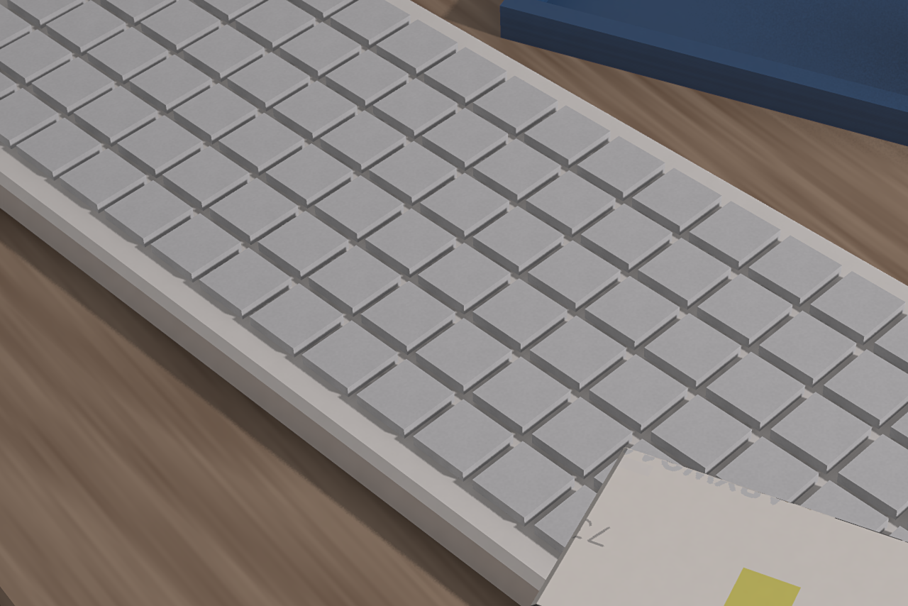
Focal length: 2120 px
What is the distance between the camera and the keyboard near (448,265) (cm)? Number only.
52.1
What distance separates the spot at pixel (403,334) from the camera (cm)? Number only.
50.4
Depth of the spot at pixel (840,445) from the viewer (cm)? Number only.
47.3
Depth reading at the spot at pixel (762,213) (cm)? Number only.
53.5
